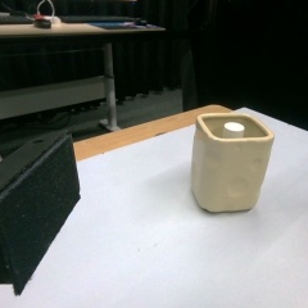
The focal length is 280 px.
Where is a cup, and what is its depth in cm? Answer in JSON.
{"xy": [231, 162], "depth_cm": 31.7}
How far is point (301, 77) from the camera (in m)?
1.102
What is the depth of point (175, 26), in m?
2.665
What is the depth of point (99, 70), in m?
2.275
